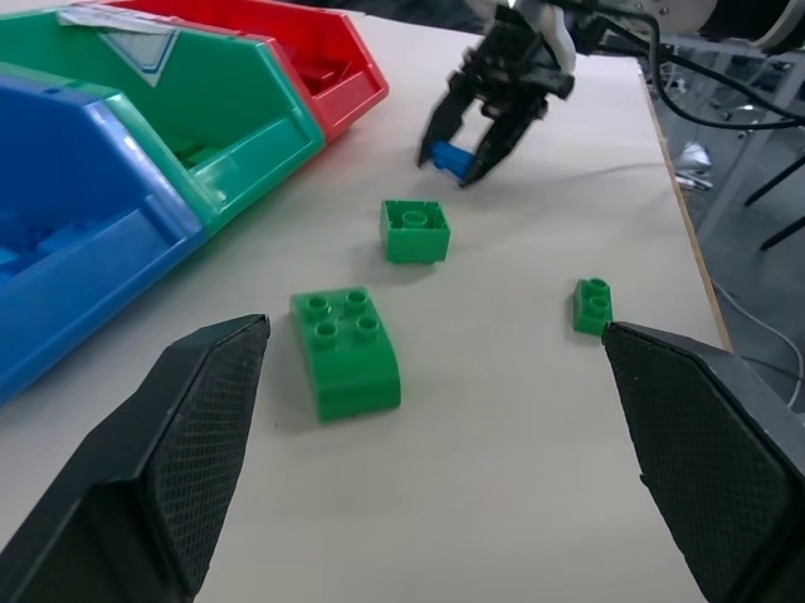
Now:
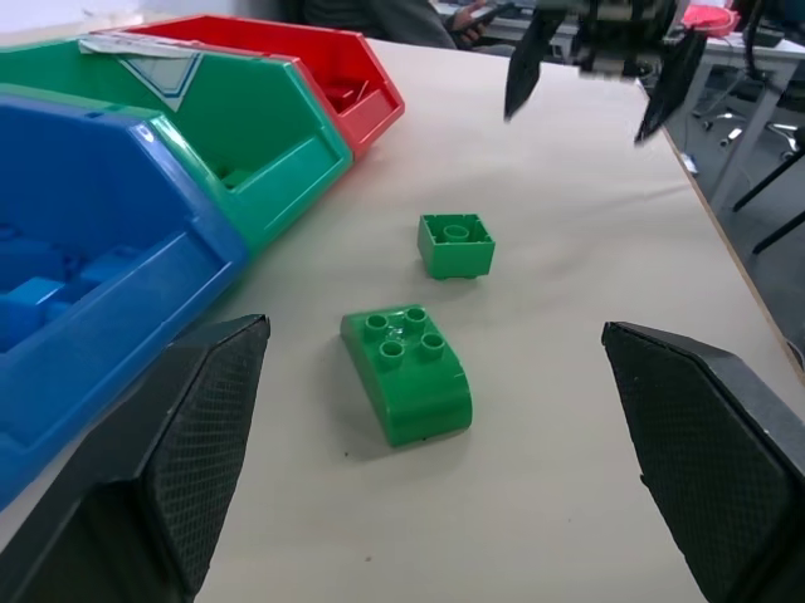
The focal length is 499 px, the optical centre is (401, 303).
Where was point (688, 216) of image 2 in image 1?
[657, 211]
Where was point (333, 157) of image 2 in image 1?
[304, 139]
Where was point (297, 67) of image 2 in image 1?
[271, 47]
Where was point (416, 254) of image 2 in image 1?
[378, 237]
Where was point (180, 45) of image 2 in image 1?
[158, 21]
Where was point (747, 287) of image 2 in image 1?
[702, 284]
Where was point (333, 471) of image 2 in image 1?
[262, 440]
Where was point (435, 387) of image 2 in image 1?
[364, 367]
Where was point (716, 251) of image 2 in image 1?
[678, 248]
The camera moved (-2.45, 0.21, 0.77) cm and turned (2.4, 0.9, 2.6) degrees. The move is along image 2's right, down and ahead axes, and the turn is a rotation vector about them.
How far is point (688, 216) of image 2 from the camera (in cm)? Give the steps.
In image 1: (657, 211)
Lens distortion: small
Corrected for the turn = (657, 211) rotated by (-2.4, -0.9, -2.6) degrees = (641, 222)
Disparity in x = 641 - 688 = -47 px
Pixels from centre = 641 - 401 = 240 px
Depth = (focal length × move right - pixels from centre × move ahead) / disparity = (499 × (-2.45) - 240 × 0.77) / (-47) = (-1222.55 - 184.8) / (-47) = -1407.35 / (-47) = 29.9 cm
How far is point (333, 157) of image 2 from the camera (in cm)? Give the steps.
In image 1: (304, 139)
Lens distortion: small
Corrected for the turn = (304, 139) rotated by (-2.4, -0.9, -2.6) degrees = (290, 166)
Disparity in x = 290 - 333 = -43 px
Pixels from centre = 290 - 401 = -111 px
Depth = (focal length × move right - pixels from centre × move ahead) / disparity = (499 × (-2.45) - (-111) × 0.77) / (-43) = (-1222.55 - (-85.47)) / (-43) = -1137.08 / (-43) = 26.4 cm
